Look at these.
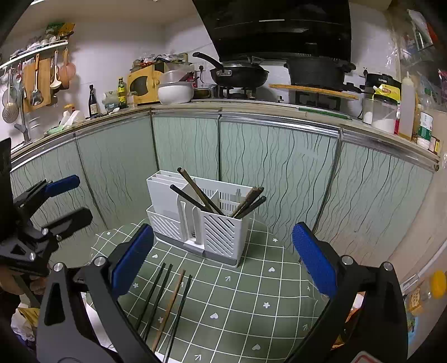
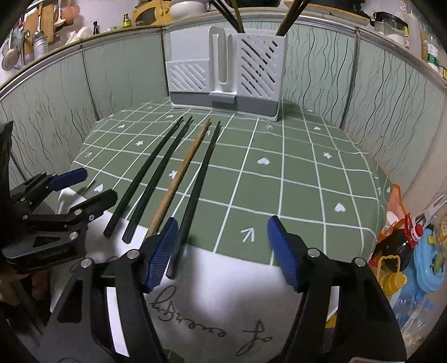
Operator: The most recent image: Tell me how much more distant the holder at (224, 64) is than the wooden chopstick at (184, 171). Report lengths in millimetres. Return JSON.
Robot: {"estimate_mm": 67}
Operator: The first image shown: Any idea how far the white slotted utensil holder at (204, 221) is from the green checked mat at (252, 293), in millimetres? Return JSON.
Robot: {"estimate_mm": 195}
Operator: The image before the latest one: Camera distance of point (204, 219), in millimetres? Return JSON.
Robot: {"estimate_mm": 325}
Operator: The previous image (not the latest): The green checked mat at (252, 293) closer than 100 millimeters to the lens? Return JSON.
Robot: {"estimate": false}
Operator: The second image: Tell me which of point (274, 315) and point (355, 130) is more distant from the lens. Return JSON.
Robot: {"estimate": "point (355, 130)"}
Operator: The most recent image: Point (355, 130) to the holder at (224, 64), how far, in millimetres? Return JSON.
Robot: {"estimate_mm": 521}
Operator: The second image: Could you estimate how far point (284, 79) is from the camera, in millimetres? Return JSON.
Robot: {"estimate_mm": 531}
